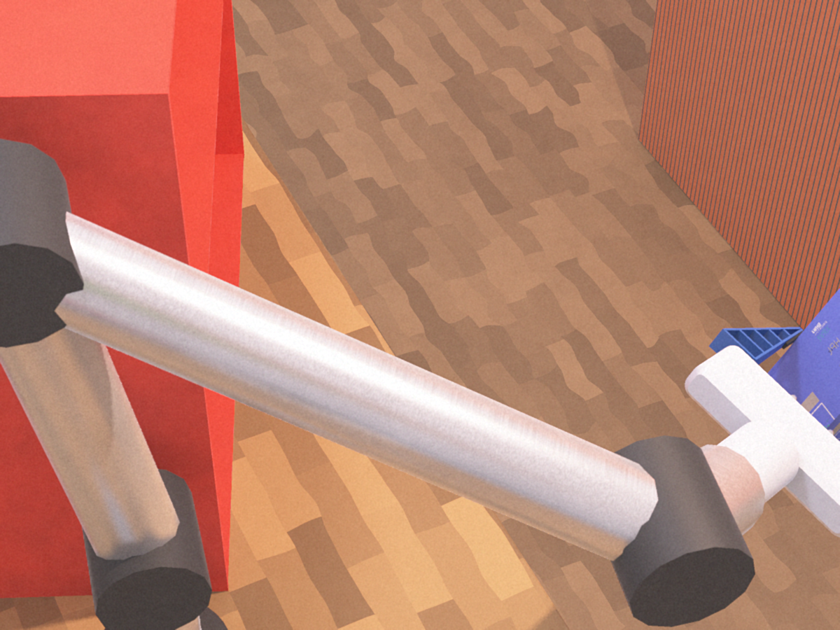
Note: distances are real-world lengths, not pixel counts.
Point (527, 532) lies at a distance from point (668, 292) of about 54 centimeters.
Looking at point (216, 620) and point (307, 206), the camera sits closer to point (216, 620).
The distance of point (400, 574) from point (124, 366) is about 32 centimeters.
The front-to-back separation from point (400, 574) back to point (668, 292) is 143 centimeters.
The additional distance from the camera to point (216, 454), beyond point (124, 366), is 28 centimeters.
